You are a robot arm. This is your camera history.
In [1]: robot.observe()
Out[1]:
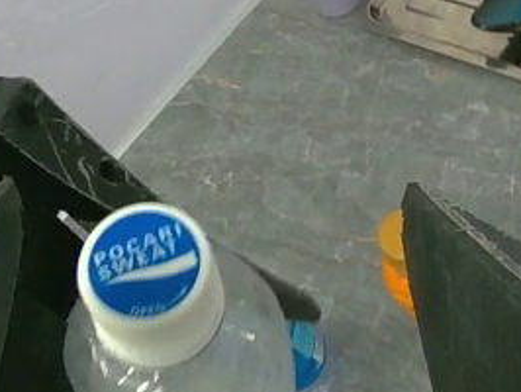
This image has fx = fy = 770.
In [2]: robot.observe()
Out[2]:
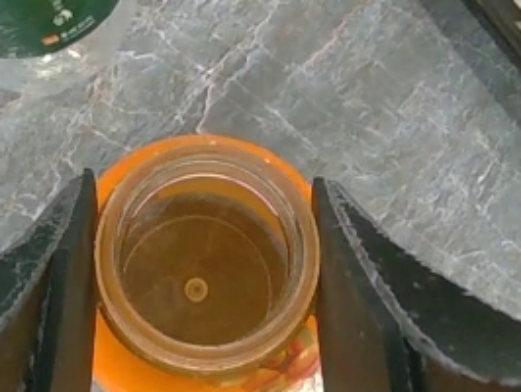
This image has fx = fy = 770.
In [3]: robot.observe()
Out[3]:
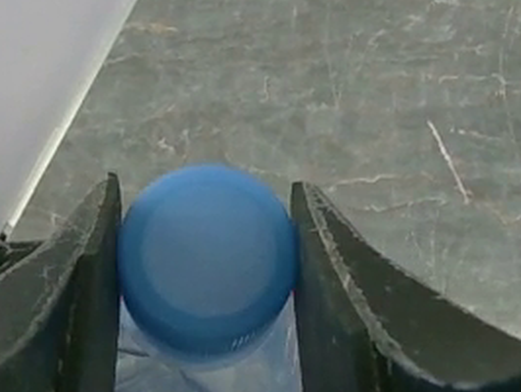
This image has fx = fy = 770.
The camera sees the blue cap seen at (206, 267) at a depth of 130 millimetres.
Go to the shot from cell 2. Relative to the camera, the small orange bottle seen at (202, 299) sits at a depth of 151 millimetres.
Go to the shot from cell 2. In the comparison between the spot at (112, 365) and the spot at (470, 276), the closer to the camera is the spot at (112, 365).
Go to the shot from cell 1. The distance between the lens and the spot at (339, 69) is 777 millimetres.
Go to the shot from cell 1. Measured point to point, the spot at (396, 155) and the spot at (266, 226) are 134 millimetres apart.
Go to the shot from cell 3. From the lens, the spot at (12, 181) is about 820 millimetres away.
